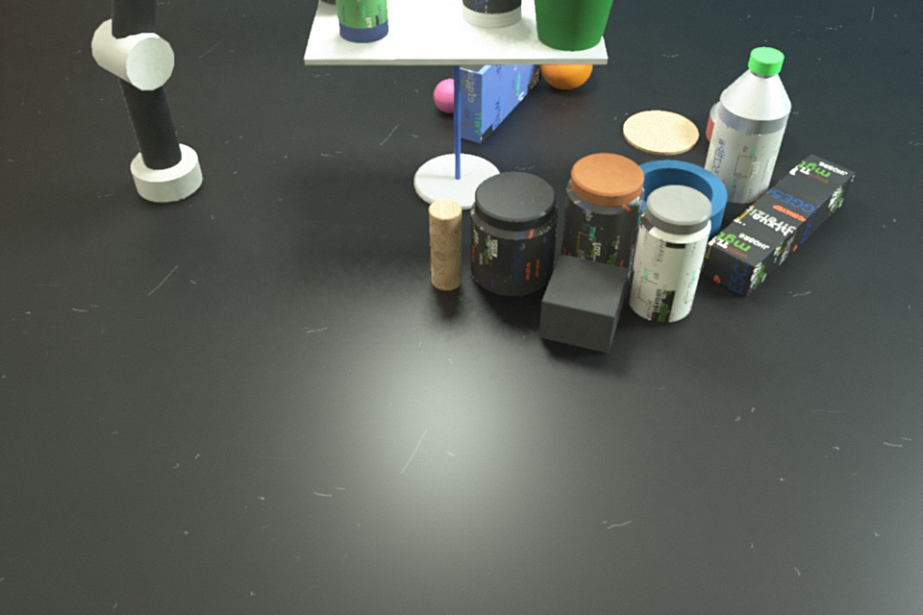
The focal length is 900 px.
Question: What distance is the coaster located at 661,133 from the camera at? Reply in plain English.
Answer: Seen from the camera, the coaster located at 661,133 lies at a depth of 1062 mm.

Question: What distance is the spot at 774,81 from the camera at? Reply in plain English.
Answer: Seen from the camera, the spot at 774,81 lies at a depth of 871 mm.

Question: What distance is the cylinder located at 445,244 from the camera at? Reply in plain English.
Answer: Seen from the camera, the cylinder located at 445,244 lies at a depth of 833 mm.

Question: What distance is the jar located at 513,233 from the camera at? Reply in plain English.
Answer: Seen from the camera, the jar located at 513,233 lies at a depth of 811 mm.

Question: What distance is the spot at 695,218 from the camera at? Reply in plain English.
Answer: Seen from the camera, the spot at 695,218 lies at a depth of 759 mm.

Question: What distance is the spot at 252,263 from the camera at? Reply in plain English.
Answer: Seen from the camera, the spot at 252,263 lies at a depth of 904 mm.

